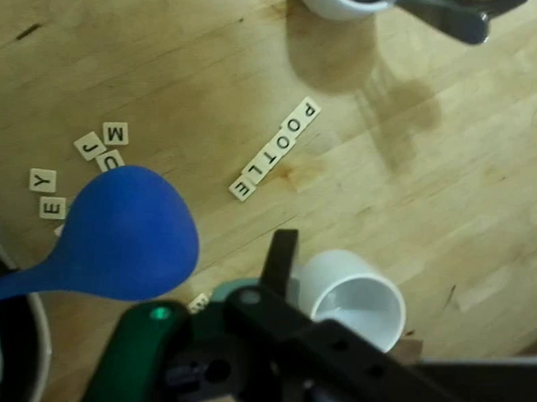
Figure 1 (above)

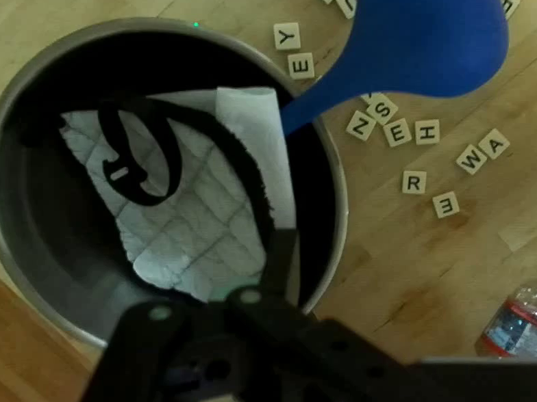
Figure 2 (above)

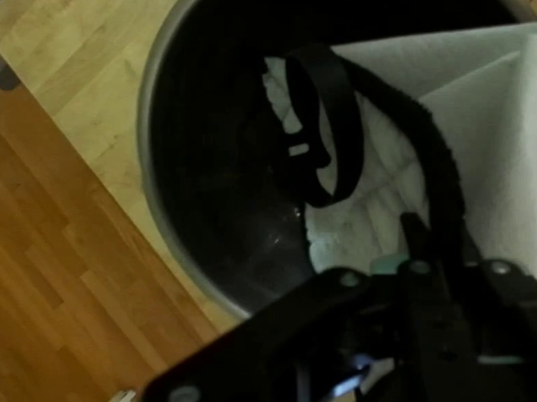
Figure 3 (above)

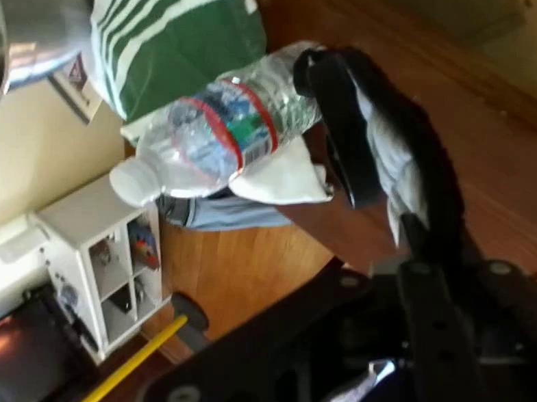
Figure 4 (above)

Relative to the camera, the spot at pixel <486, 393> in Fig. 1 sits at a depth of 3.3 inches.
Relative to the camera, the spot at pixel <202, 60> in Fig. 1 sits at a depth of 17.4 inches.
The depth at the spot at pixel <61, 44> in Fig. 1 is 16.8 inches.
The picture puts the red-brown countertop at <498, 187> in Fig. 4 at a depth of 14.7 inches.
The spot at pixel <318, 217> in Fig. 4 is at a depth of 20.9 inches.
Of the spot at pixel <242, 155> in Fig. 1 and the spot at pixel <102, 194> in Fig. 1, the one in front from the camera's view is the spot at pixel <102, 194> in Fig. 1.
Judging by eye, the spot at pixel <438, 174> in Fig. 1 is 19.5 inches from the camera.
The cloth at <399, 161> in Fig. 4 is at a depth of 6.3 inches.
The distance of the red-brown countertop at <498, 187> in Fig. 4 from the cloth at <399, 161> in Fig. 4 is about 10.0 inches.
